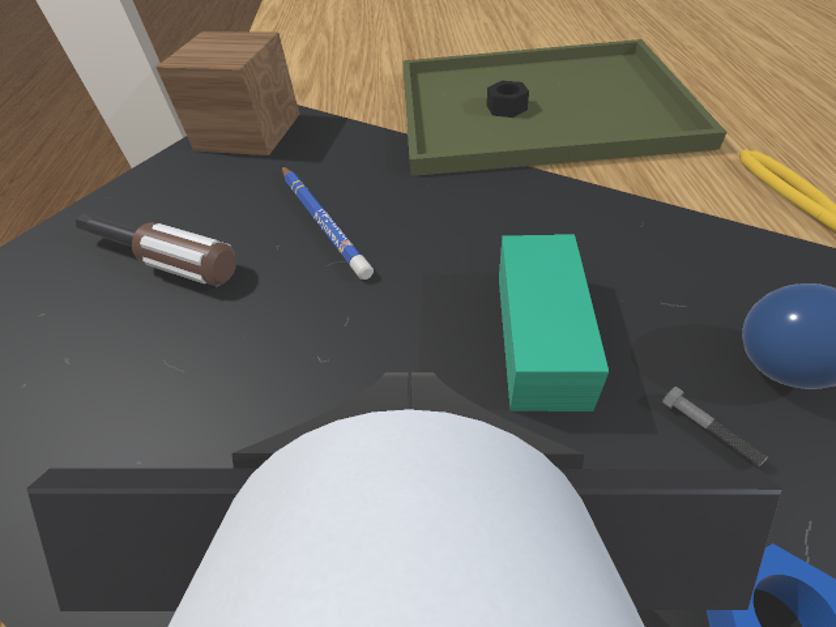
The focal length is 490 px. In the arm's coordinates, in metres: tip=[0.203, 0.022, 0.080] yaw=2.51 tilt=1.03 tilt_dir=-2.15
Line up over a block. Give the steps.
Block: at (549, 325)
Going straight down, the gripper lands at: (422, 468)
Error right in the image ~ 0.050 m
Error up in the image ~ 0.043 m
Image right, in the arm's axes = (cos(yaw), sin(yaw)) = (cos(2.51), sin(2.51)) = (-0.807, 0.590)
Image up, in the arm's axes = (-sin(yaw), cos(yaw)) = (-0.590, -0.807)
Move = error right * image right + error up * image up = 0.050 * (-0.807, 0.590) + 0.043 * (-0.590, -0.807) = (-0.066, -0.005) m
Target = tip + move = (0.203, 0.022) + (-0.066, -0.005) = (0.137, 0.017) m
Length of the move = sqrt((-0.066)**2 + (-0.005)**2) = 0.066 m
Lined up to begin with (within 0.02 m)? 0.066 >= 0.02, so no
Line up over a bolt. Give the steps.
Bolt: at (711, 425)
Going straight down, the gripper lands at: (422, 468)
Error right in the image ~ 0.107 m
Error up in the image ~ 0.011 m
Image right, in the arm's axes = (cos(yaw), sin(yaw)) = (cos(2.51), sin(2.51)) = (-0.807, 0.590)
Image up, in the arm's axes = (-sin(yaw), cos(yaw)) = (-0.590, -0.807)
Move = error right * image right + error up * image up = 0.107 * (-0.807, 0.590) + 0.011 * (-0.590, -0.807) = (-0.093, 0.054) m
Target = tip + move = (0.203, 0.022) + (-0.093, 0.054) = (0.110, 0.076) m
Length of the move = sqrt((-0.093)**2 + 0.054**2) = 0.108 m
Lined up to begin with (within 0.02 m)? 0.108 >= 0.02, so no
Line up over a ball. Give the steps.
Ball: at (794, 336)
Going straight down, the gripper lands at: (422, 468)
Error right in the image ~ 0.133 m
Error up in the image ~ 0.030 m
Image right, in the arm's axes = (cos(yaw), sin(yaw)) = (cos(2.51), sin(2.51)) = (-0.807, 0.590)
Image up, in the arm's axes = (-sin(yaw), cos(yaw)) = (-0.590, -0.807)
Move = error right * image right + error up * image up = 0.133 * (-0.807, 0.590) + 0.030 * (-0.590, -0.807) = (-0.125, 0.054) m
Target = tip + move = (0.203, 0.022) + (-0.125, 0.054) = (0.078, 0.076) m
Length of the move = sqrt((-0.125)**2 + 0.054**2) = 0.136 m
Lined up to begin with (within 0.02 m)? 0.136 >= 0.02, so no
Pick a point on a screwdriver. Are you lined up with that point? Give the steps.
Screwdriver: at (170, 248)
Going straight down, the gripper lands at: (422, 468)
Error right in the image ~ -0.123 m
Error up in the image ~ 0.107 m
Image right, in the arm's axes = (cos(yaw), sin(yaw)) = (cos(2.51), sin(2.51)) = (-0.807, 0.590)
Image up, in the arm's axes = (-sin(yaw), cos(yaw)) = (-0.590, -0.807)
Move = error right * image right + error up * image up = -0.123 * (-0.807, 0.590) + 0.107 * (-0.590, -0.807) = (0.036, -0.159) m
Target = tip + move = (0.203, 0.022) + (0.036, -0.159) = (0.239, -0.137) m
Length of the move = sqrt(0.036**2 + (-0.159)**2) = 0.163 m
Lined up (within 0.02 m)? 0.163 >= 0.02, so no
